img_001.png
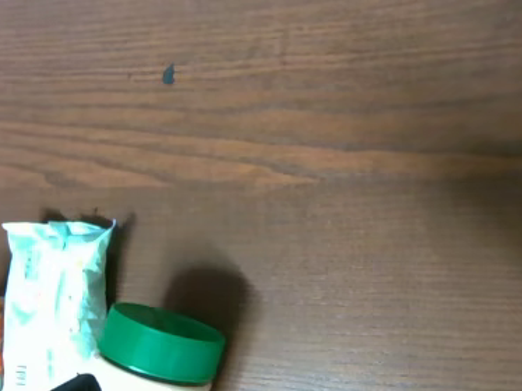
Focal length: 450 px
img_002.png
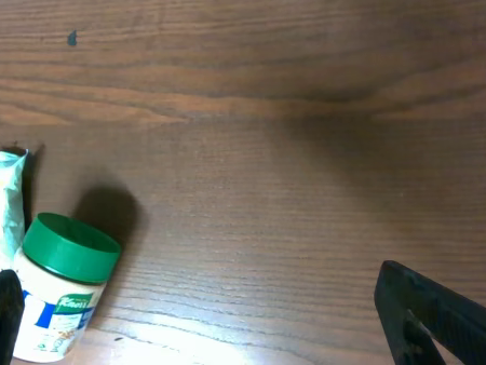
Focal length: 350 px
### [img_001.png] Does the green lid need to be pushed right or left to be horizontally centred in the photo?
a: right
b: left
a

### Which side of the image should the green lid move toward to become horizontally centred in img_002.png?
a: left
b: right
b

